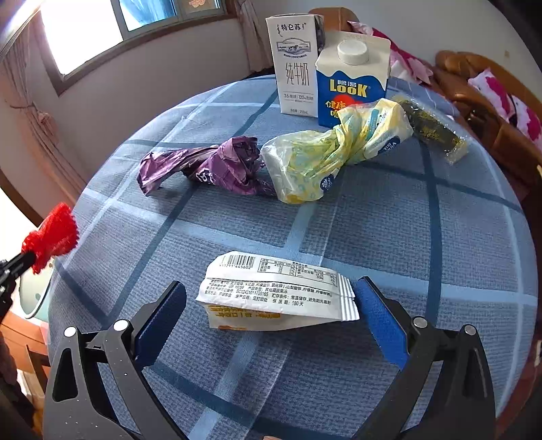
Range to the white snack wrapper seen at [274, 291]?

roughly 101mm

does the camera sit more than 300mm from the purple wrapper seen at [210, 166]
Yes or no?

no

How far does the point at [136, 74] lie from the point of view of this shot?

roughly 911mm

